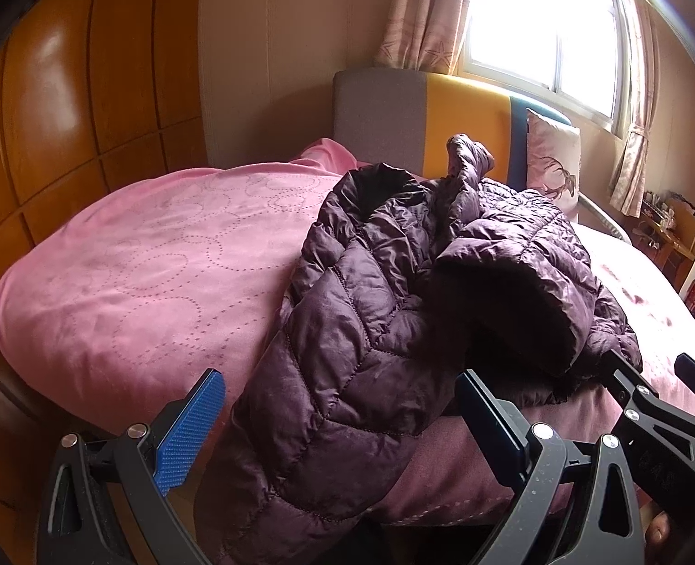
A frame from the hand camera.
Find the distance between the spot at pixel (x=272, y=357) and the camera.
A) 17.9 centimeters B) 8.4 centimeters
A
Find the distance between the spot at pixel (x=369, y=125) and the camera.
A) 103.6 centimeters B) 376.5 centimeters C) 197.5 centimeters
A
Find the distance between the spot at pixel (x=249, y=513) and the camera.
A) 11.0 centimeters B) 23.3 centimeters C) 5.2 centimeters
A
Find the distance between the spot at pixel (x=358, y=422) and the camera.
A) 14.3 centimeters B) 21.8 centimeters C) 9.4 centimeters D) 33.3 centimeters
A
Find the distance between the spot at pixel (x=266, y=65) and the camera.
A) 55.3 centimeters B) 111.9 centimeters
B
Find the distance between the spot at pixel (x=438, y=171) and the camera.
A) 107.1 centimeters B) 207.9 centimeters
A
